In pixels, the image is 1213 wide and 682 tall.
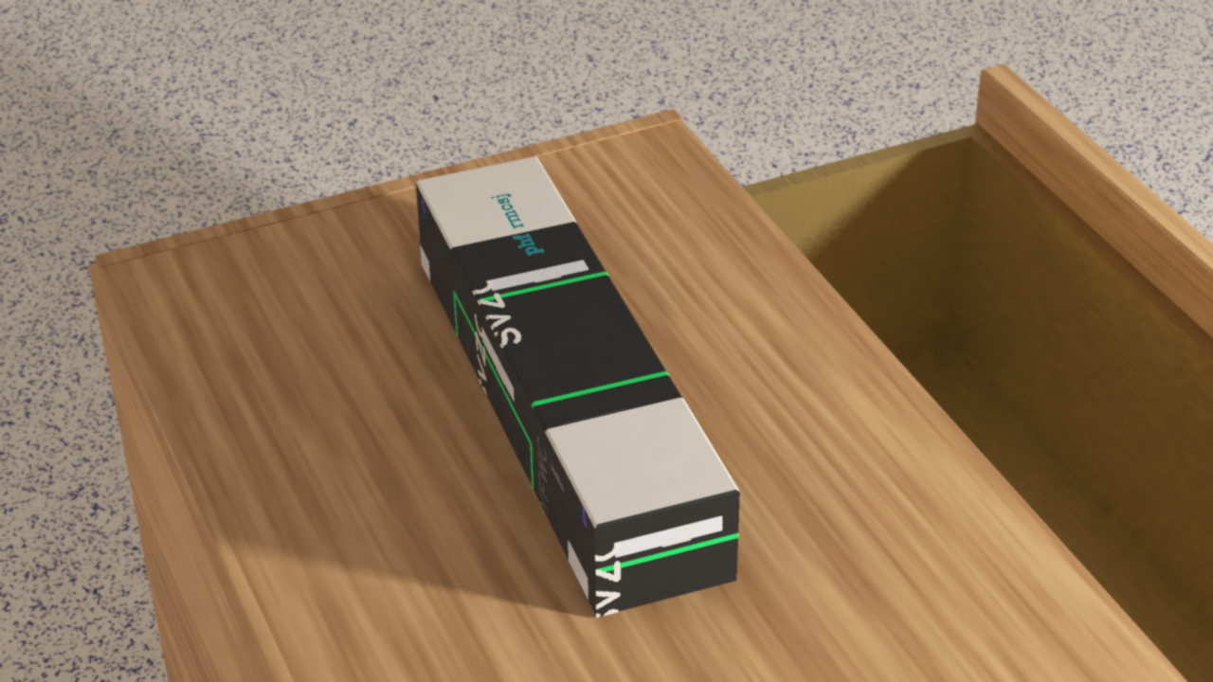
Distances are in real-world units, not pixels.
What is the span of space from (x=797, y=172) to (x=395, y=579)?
12.26 inches

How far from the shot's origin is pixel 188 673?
858 mm

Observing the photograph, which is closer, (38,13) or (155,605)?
(155,605)

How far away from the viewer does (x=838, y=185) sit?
914mm

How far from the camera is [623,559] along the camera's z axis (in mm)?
647

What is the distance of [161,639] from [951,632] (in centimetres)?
39.3

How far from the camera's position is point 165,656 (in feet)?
3.02

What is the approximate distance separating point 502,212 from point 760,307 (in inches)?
3.85

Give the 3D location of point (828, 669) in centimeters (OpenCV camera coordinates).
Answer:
(6.5, 9.6, 64.2)

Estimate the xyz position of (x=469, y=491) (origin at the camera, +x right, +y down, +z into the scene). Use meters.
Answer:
(-0.044, 0.048, 0.704)

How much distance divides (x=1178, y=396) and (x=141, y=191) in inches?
29.59

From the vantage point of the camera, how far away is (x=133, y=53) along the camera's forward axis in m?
1.51

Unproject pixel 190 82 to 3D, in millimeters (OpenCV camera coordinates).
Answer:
(-280, -174, 1481)

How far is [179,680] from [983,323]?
1.229ft

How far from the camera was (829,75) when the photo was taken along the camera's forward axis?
58.30 inches

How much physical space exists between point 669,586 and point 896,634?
0.07m

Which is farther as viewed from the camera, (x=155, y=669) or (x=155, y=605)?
(x=155, y=669)

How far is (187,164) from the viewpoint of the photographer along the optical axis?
1.40 m

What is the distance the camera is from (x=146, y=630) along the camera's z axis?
1.08 meters

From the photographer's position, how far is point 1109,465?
0.90 metres

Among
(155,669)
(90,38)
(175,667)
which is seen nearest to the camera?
(175,667)

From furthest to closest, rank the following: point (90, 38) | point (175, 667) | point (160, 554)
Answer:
point (90, 38) > point (175, 667) > point (160, 554)

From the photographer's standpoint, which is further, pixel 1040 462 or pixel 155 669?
pixel 155 669
